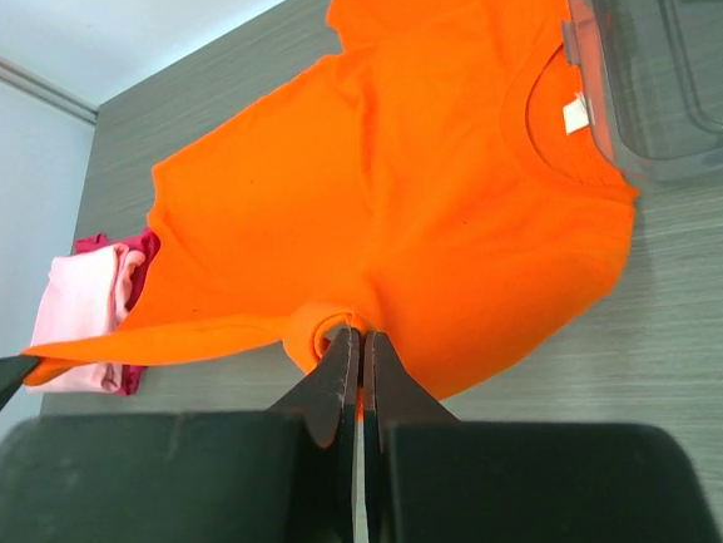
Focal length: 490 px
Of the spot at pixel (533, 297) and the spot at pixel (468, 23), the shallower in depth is the spot at pixel (533, 297).
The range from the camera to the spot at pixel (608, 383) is 33.9 cm.
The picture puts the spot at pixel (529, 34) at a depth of 43.0 cm.
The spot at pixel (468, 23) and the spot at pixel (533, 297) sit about 29.2 cm from each other.
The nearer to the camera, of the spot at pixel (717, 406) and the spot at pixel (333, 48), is the spot at pixel (717, 406).
